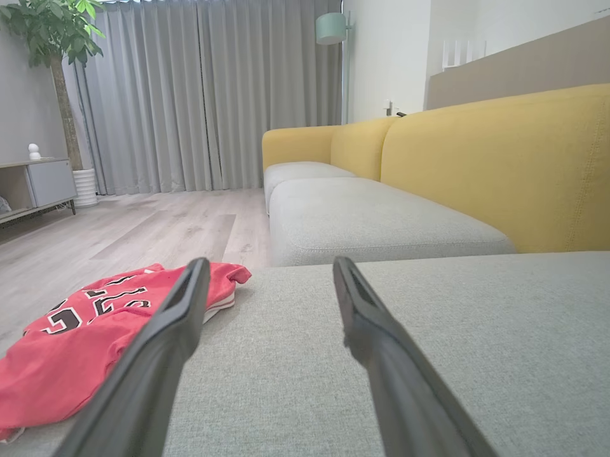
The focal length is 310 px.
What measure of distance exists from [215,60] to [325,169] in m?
2.224

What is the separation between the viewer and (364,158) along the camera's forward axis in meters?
2.025

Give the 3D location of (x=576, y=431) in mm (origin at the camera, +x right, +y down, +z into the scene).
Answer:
(189, 141, 219)

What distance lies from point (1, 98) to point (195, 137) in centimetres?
182.8

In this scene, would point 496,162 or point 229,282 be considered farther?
point 496,162

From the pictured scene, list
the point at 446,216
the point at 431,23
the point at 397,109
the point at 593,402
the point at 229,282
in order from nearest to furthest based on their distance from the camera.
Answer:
the point at 593,402, the point at 229,282, the point at 446,216, the point at 431,23, the point at 397,109

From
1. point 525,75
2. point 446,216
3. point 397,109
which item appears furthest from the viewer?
point 397,109

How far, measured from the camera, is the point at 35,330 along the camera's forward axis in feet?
0.938

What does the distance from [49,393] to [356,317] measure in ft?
0.859

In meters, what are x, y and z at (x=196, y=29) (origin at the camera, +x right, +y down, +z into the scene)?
(-1.194, -2.211, 3.361)

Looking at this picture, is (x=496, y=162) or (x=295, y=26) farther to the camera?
(x=295, y=26)

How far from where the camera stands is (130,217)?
2.453 m

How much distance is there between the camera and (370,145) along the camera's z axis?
1.918m

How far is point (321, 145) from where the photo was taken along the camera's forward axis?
2994mm

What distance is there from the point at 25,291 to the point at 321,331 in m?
1.531

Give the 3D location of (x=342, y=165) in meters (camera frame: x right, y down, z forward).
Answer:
(0.292, -0.501, 2.560)

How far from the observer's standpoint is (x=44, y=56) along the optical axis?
2.577 m

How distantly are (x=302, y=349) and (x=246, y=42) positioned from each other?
12.919ft

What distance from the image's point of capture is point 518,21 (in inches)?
63.05

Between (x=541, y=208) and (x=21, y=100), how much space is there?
3.574 m

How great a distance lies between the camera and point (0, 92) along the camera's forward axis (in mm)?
2170

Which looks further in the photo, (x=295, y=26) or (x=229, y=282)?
(x=295, y=26)

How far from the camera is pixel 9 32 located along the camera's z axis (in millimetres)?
2266
